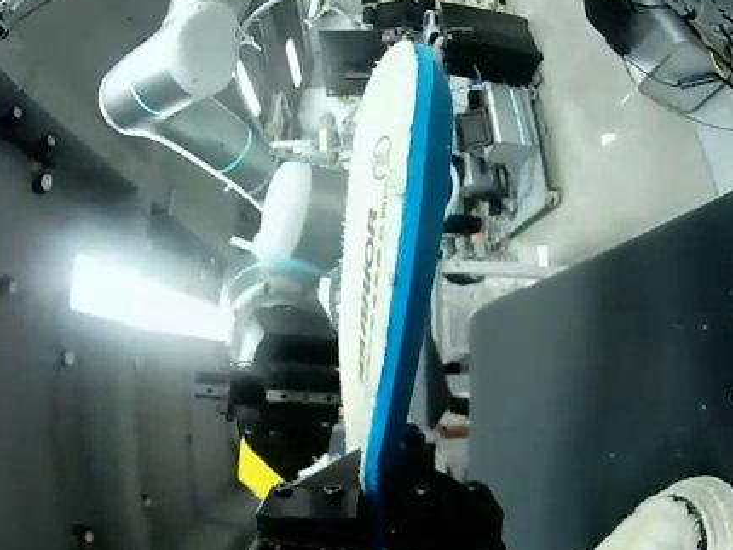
Operator: So how far away from us is point (527, 513) in this picture (m)? Format: JSON
Robot: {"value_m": 0.33}
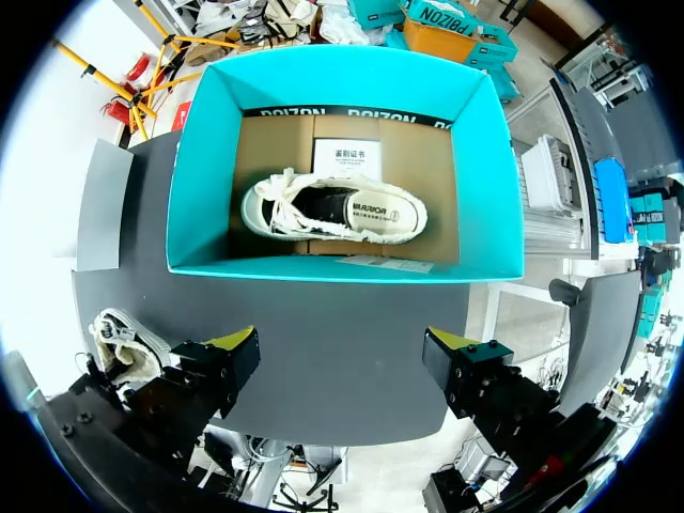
Operator: So how far away from us is point (419, 169) in this picture (m)? Format: JSON
Robot: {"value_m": 0.35}
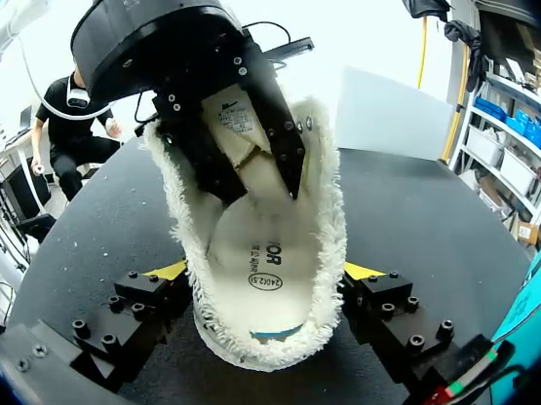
Operator: So how far away from us is point (166, 259) in this picture (m)? Format: JSON
Robot: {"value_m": 0.13}
